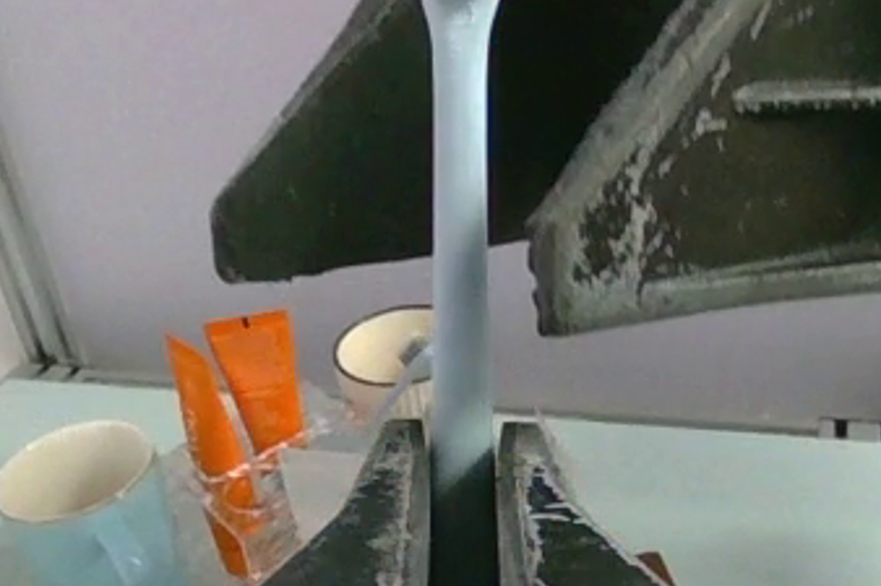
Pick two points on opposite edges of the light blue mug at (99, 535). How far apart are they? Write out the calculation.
Actual span ≈ 7.3 cm
Edges: (23, 553), (170, 519)
Span in pixels = √((170 - 23)² + (553 - 519)²) = 151 px
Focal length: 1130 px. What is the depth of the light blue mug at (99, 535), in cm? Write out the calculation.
Distance from the camera = focal length · actual span / span in pixels = 1130 · 7.3 / 151 = 54.6 cm
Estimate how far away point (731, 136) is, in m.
0.142
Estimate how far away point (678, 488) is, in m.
0.690
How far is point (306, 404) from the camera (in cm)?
67.9
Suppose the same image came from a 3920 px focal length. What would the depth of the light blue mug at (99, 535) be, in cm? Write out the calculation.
Distance from the camera = focal length · actual span / span in pixels = 3920 · 7.3 / 151 = 189.5 cm
